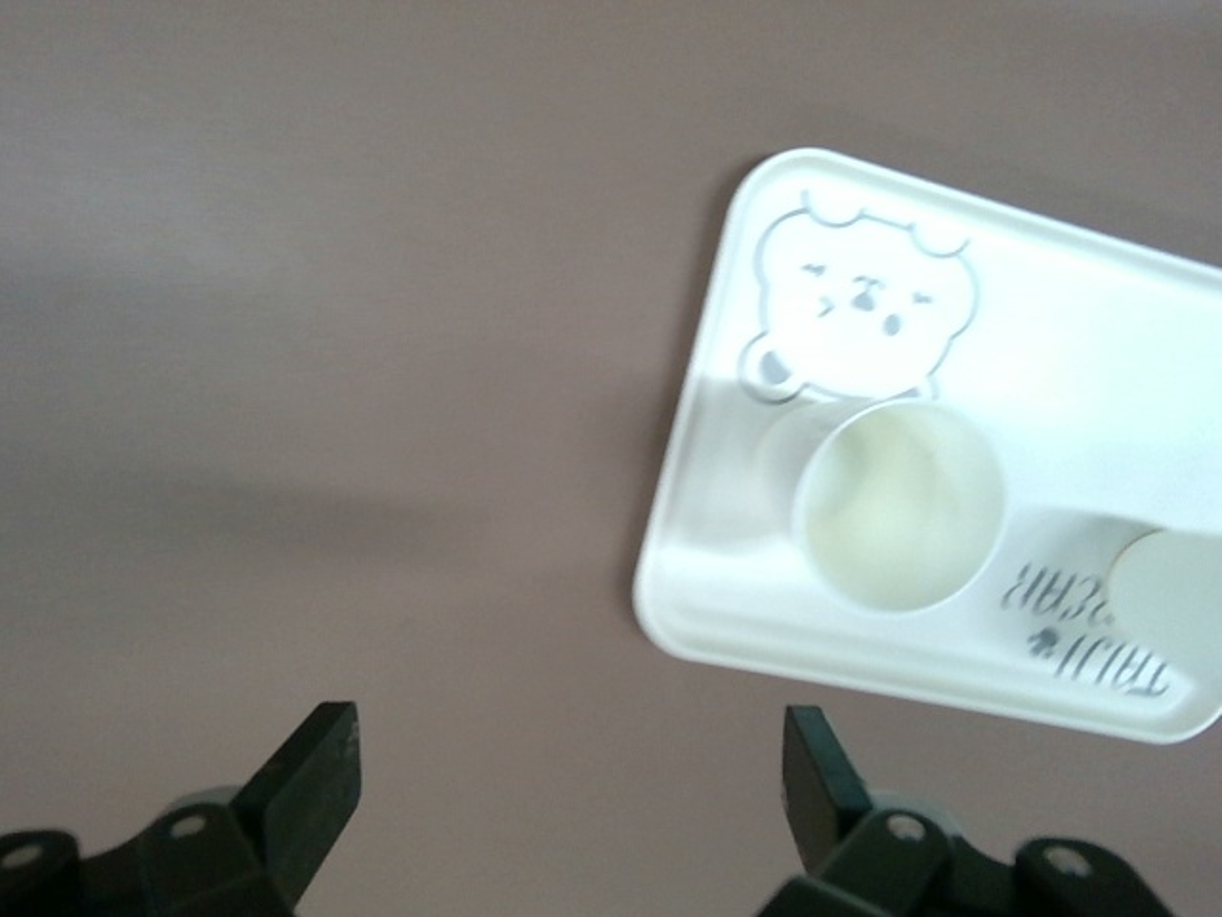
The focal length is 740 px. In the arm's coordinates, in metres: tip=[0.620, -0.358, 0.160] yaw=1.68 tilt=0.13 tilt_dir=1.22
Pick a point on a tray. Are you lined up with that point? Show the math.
Tray: at (1070, 363)
Spot straight below the gripper: (550, 555)
Error right in the image ≈ 0.237 m
Error up in the image ≈ 0.080 m
Image right, in the arm's axes = (cos(yaw), sin(yaw)) = (cos(1.68), sin(1.68)) = (-0.109, 0.994)
Image up, in the arm's axes = (-sin(yaw), cos(yaw)) = (-0.994, -0.109)
Move = error right × image right + error up × image up = 0.237 × (-0.109, 0.994) + 0.080 × (-0.994, -0.109) = (-0.105, 0.227) m
Goal = tip + move = (0.620, -0.358) + (-0.105, 0.227) = (0.515, -0.131) m
Distance to move = √((-0.105)² + 0.227²) = 0.250 m
Lined up (within 0.02 m)? 0.250 ≥ 0.02, so no
